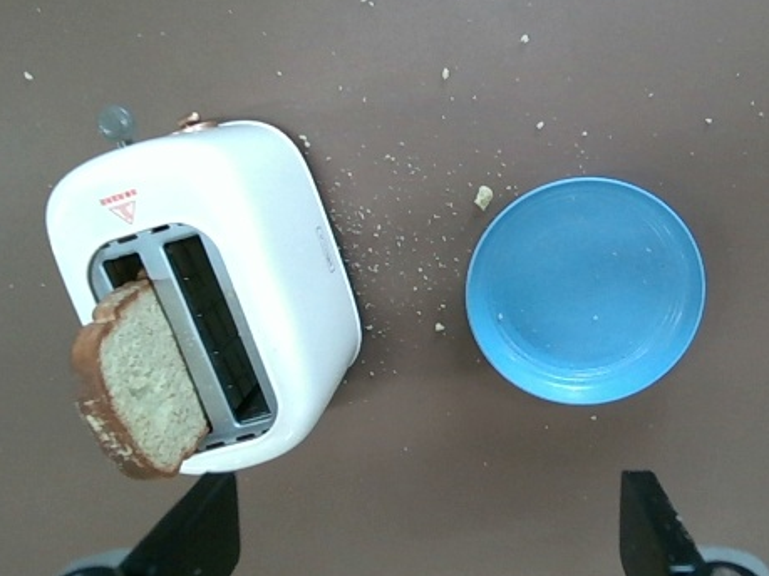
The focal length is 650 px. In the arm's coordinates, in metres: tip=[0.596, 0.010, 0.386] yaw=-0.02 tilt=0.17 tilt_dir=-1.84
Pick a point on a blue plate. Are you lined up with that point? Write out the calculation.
Blue plate: pixel (585, 290)
Going straight down, the gripper lands at: (480, 194)
Offset right in the picture ~ 0.090 m
Offset up in the picture ~ -0.083 m
Picture right, in the arm's axes = (cos(yaw), sin(yaw)) = (cos(-0.02), sin(-0.02)) = (1.000, -0.020)
Picture up, in the arm's axes = (-sin(yaw), cos(yaw)) = (0.020, 1.000)
Move = offset right * picture right + offset up * picture up = 0.090 * (1.000, -0.020) + (-0.083) * (0.020, 1.000) = (0.088, -0.085) m
New position = tip + move = (0.596, 0.010) + (0.088, -0.085) = (0.684, -0.075) m
Distance to move = sqrt(0.088**2 + (-0.085)**2) = 0.122 m
Lined up (within 0.02 m)? 0.122 >= 0.02, so no
